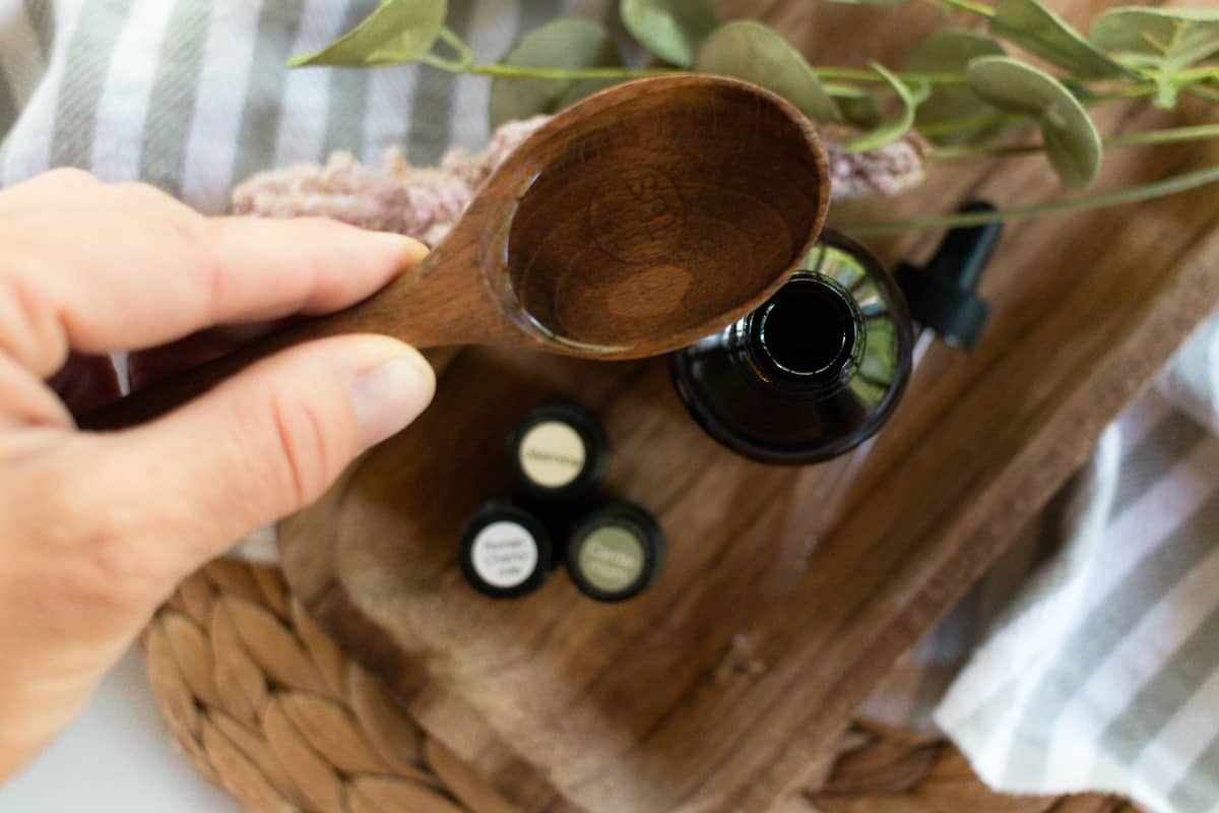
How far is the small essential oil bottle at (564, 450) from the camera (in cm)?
33.7
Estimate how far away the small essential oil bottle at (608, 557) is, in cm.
33.8
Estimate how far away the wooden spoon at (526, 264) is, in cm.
27.7
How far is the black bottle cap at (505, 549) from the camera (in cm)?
33.8
